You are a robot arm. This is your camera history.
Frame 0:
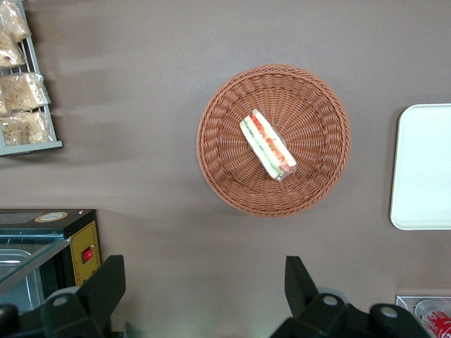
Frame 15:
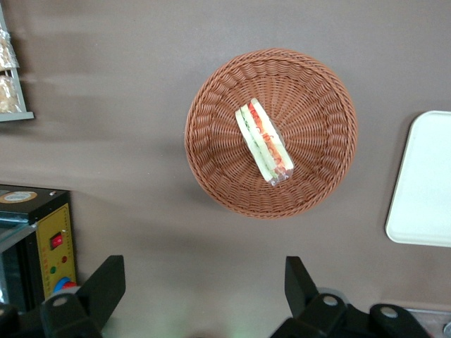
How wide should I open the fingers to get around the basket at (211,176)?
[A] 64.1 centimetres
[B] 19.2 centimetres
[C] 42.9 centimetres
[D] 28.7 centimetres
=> D
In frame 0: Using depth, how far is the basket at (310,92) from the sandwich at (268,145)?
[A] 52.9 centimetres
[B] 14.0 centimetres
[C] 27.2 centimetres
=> B
